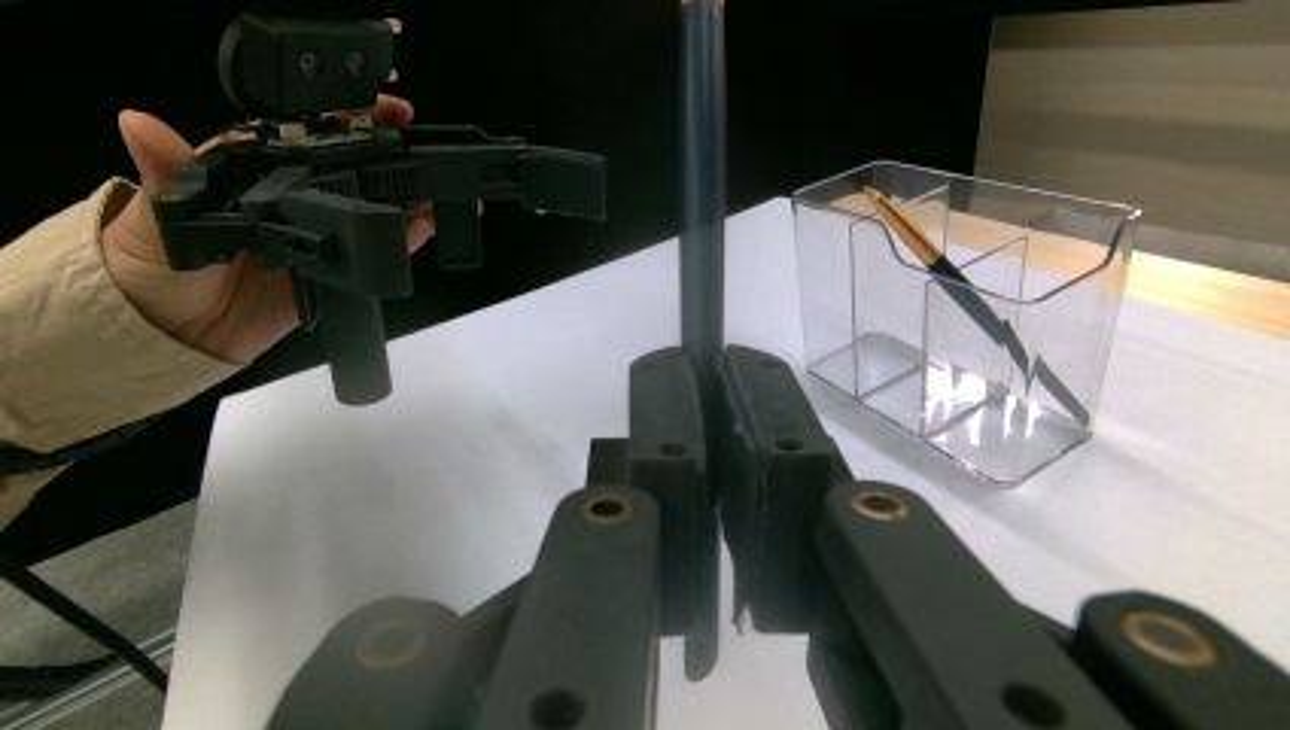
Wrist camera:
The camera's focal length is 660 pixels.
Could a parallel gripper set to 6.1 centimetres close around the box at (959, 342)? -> no
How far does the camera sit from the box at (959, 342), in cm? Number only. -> 25.3
